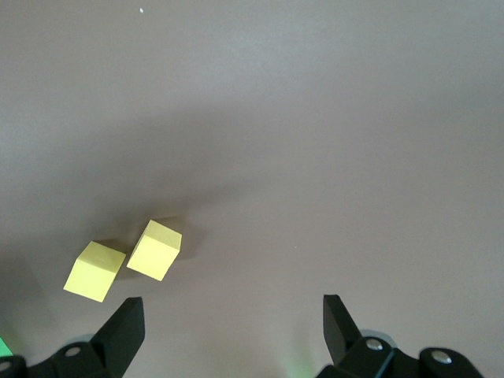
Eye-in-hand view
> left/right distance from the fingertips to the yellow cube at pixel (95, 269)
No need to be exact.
9 inches left
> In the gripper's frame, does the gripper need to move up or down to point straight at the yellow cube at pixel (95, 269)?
down
